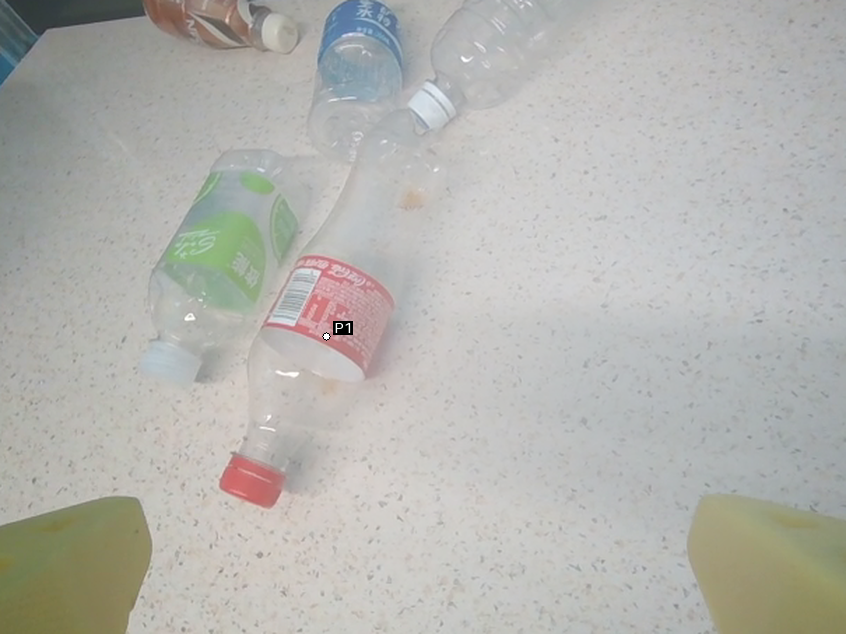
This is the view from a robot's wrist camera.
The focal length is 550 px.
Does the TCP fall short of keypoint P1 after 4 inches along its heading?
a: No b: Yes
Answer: b: Yes
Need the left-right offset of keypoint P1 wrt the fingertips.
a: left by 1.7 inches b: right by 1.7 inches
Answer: a: left by 1.7 inches
